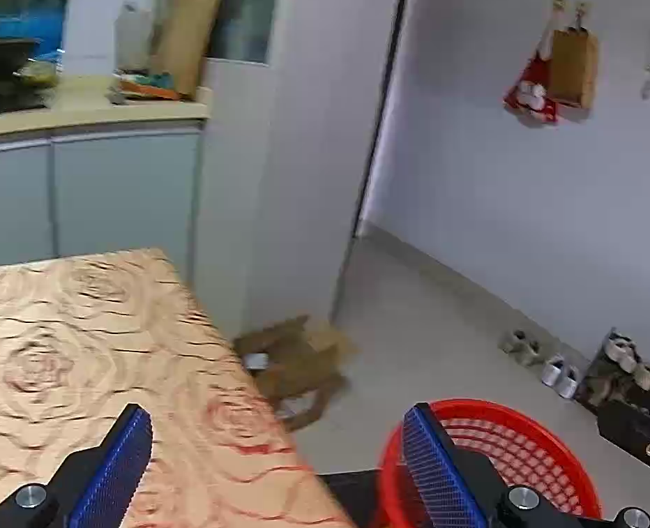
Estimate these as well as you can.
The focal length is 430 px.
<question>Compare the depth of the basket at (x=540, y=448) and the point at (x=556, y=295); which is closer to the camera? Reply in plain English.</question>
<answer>the basket at (x=540, y=448)</answer>
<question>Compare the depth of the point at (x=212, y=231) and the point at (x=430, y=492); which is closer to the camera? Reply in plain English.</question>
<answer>the point at (x=430, y=492)</answer>
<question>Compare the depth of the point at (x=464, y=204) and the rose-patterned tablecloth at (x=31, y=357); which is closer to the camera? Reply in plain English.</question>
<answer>the rose-patterned tablecloth at (x=31, y=357)</answer>
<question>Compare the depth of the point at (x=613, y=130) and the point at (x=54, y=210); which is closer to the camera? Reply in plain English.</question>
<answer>the point at (x=54, y=210)</answer>
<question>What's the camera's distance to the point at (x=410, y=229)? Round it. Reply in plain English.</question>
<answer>Maybe 240 centimeters.</answer>
